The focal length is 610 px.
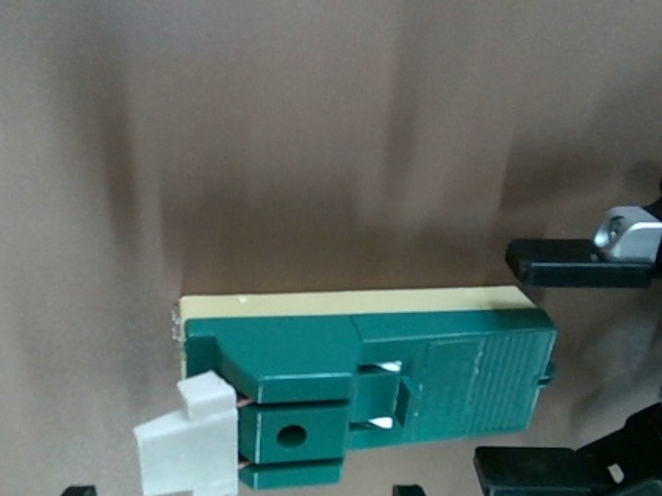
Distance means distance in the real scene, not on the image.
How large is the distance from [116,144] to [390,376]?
10.3cm

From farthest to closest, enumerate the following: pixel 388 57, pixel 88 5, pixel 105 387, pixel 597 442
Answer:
pixel 597 442 > pixel 105 387 > pixel 388 57 > pixel 88 5

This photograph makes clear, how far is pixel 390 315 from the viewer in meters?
0.187

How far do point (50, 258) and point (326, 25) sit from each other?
10.2cm

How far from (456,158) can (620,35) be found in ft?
0.188

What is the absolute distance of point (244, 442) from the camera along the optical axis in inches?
6.54

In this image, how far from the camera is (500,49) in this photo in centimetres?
17.9

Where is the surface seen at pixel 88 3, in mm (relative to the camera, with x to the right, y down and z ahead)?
(-60, -60, 150)

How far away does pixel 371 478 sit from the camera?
237mm

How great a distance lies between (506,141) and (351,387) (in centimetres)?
8.8

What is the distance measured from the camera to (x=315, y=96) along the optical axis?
0.564 feet

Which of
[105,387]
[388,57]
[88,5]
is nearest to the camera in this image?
[88,5]

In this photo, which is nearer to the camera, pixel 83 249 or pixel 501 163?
pixel 83 249

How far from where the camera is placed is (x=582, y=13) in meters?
0.180

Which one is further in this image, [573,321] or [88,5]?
[573,321]

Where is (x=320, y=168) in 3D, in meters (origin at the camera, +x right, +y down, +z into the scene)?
(-0.004, -0.023, 0.180)

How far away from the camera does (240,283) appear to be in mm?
189

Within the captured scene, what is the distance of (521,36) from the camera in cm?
17.9

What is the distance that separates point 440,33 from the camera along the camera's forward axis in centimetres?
17.3

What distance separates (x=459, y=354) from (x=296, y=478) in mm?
62

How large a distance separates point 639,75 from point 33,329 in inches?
7.85

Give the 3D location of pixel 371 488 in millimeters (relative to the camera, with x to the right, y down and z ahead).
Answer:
(16, 97, 240)

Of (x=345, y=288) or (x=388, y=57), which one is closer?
(x=388, y=57)
